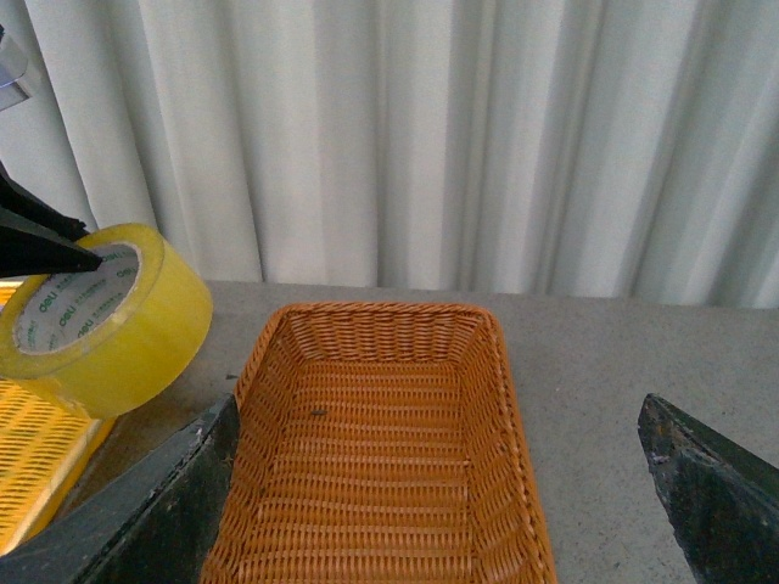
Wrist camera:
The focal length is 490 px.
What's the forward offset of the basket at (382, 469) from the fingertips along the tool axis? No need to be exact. 21 cm
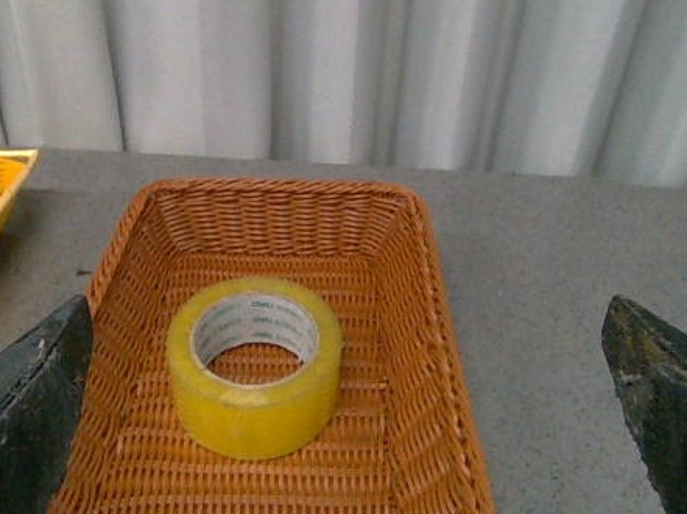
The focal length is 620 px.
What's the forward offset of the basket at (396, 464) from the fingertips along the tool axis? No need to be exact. 16 cm
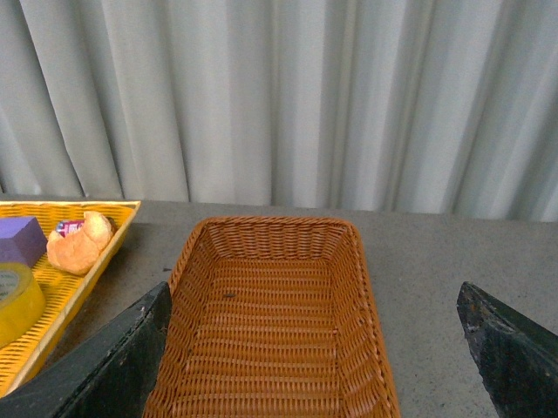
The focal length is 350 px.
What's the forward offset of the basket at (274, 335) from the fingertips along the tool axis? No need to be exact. 21 cm
